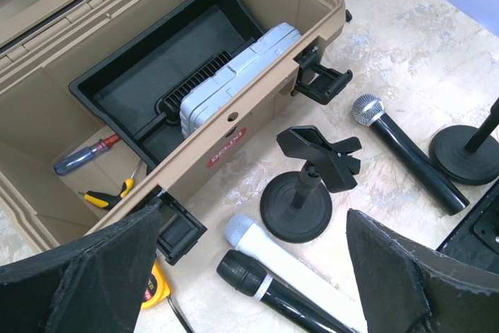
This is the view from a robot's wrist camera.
- Looking at the image, is the white mic seen at (247, 236) situated on the gripper's left or right?
= left
- What is the lateral distance, with direction, from the gripper tips to the tan toolbox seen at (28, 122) (mm)?
= 304 left
- Tell me the sideways offset of the black mic seen at (371, 116) relative to the end effector. Report lengths in mm.
= 171 right
- fingertips to the white mic seen at (247, 236), forward component along the approach axis only (mm)?
= 122
